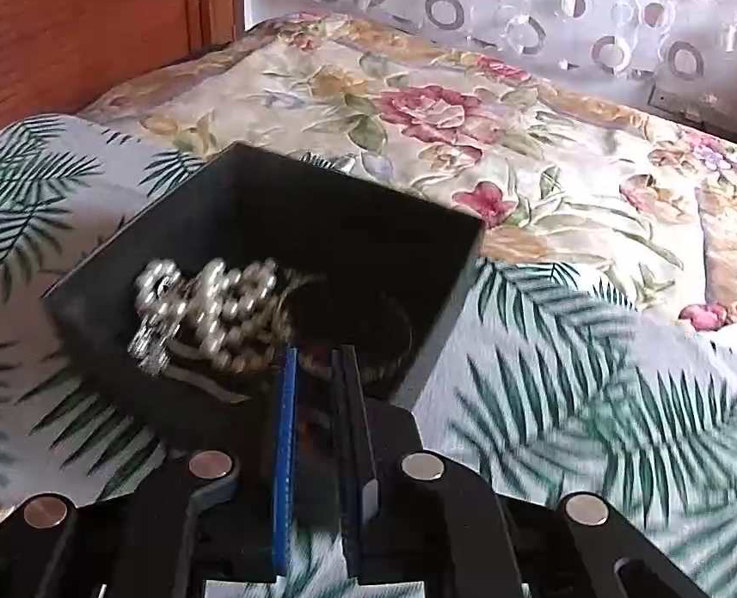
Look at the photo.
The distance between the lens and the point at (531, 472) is 19.8 centimeters.
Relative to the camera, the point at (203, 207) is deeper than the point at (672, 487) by 4.6 centimeters.
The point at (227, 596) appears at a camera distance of 15.6 centimeters.
